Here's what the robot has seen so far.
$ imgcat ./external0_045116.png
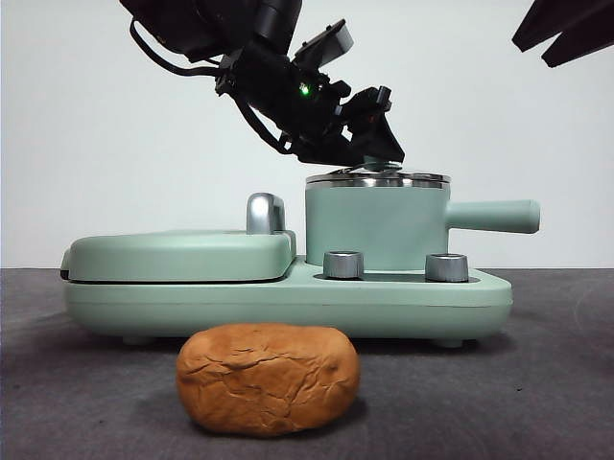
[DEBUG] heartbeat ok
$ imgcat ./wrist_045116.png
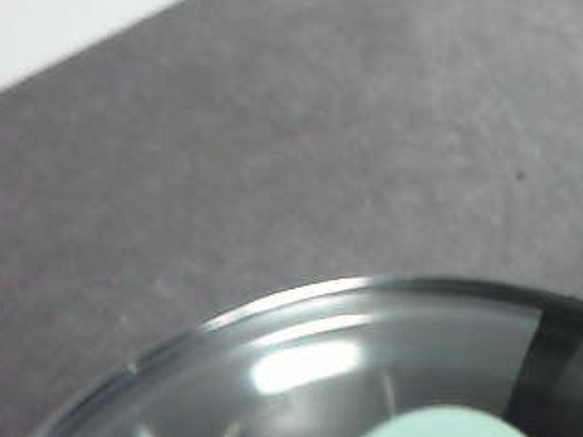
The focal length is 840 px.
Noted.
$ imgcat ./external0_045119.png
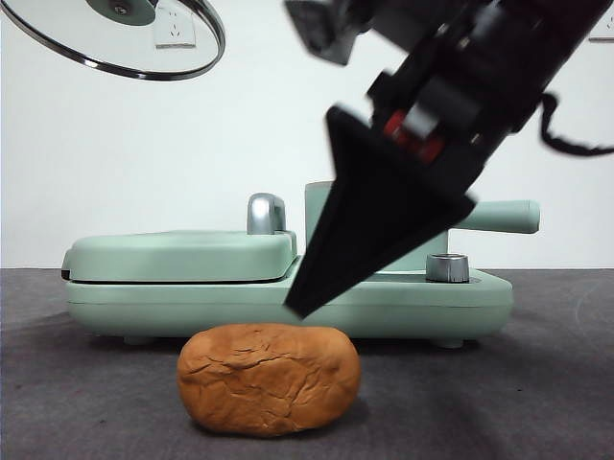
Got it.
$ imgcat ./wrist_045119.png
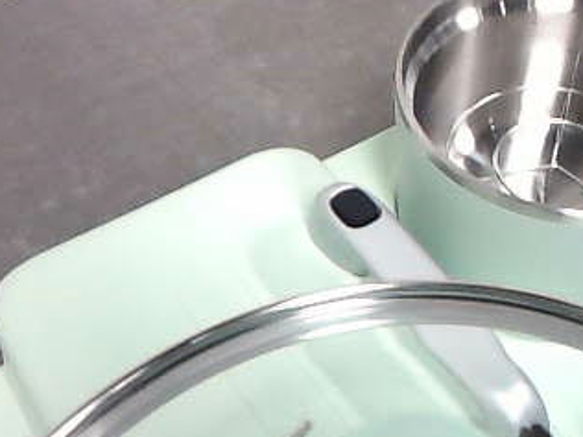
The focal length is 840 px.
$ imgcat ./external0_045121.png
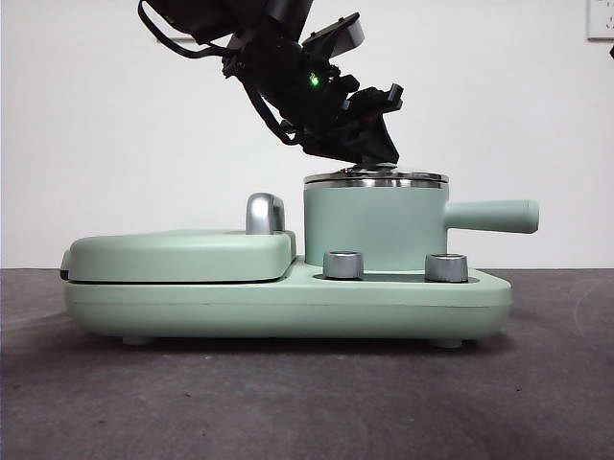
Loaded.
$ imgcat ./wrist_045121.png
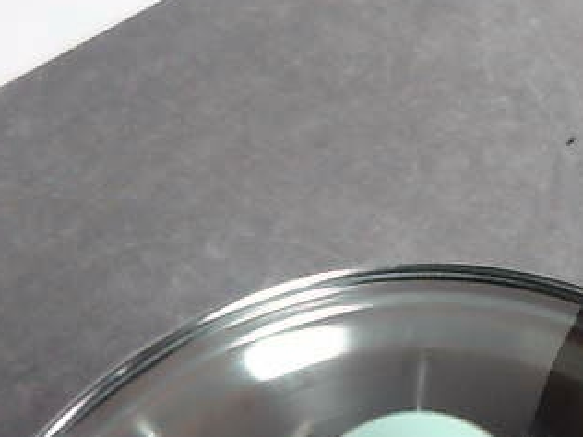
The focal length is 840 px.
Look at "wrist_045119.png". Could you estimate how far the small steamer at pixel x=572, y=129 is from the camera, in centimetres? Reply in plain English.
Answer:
42.8 centimetres or so.
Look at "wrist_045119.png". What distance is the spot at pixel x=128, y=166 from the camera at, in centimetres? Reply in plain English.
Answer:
54.3 centimetres, roughly.
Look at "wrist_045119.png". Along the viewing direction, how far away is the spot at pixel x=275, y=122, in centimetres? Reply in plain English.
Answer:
Roughly 55.7 centimetres from the viewpoint.
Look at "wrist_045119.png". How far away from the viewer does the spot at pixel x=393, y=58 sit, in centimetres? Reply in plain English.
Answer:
It's 59.0 centimetres away.
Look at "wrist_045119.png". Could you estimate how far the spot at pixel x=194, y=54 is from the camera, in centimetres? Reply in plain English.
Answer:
Close to 60.6 centimetres.
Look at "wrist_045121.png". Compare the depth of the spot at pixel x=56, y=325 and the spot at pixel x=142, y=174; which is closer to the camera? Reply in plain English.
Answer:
The spot at pixel x=56, y=325 is nearer the lens.
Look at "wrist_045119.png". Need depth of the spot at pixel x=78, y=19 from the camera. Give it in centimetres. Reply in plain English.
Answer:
About 63.9 centimetres from the camera.
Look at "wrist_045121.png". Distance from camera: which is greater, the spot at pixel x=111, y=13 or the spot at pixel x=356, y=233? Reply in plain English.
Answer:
Farther: the spot at pixel x=111, y=13
